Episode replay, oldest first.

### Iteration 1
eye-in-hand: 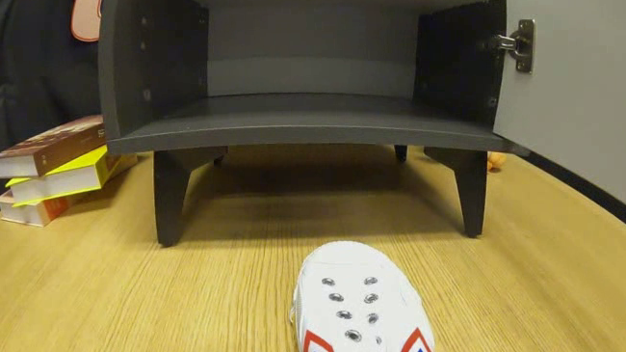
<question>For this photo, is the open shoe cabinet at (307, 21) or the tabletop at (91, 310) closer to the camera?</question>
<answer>tabletop</answer>
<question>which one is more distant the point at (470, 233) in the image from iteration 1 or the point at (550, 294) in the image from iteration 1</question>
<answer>point at (470, 233) in the image from iteration 1</answer>
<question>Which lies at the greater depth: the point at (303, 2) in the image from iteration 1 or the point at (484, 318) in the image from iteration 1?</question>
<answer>point at (303, 2) in the image from iteration 1</answer>

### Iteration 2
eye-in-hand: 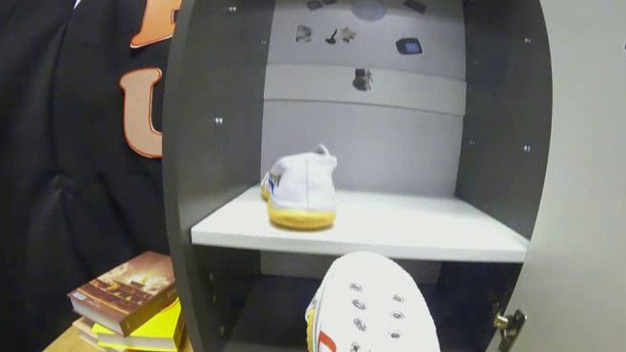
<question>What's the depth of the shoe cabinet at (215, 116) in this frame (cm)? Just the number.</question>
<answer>33.5</answer>
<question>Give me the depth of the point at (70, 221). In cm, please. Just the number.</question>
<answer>74.8</answer>
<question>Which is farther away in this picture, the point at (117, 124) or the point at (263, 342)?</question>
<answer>point at (117, 124)</answer>
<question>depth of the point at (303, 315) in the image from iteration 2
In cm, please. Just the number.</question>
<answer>39.6</answer>
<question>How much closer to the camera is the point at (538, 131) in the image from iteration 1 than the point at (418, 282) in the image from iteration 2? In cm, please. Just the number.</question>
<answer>30.0</answer>
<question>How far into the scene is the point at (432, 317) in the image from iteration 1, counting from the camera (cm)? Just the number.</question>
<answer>19.2</answer>
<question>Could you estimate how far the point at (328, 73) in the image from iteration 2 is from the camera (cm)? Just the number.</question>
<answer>51.6</answer>
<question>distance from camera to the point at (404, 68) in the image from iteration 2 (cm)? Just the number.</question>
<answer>50.7</answer>
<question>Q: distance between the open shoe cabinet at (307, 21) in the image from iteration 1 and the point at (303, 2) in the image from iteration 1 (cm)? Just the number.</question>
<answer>3.4</answer>
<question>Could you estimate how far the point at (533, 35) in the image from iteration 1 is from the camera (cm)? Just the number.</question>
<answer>18.3</answer>
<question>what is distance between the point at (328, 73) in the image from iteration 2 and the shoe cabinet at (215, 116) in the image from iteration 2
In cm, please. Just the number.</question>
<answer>25.5</answer>
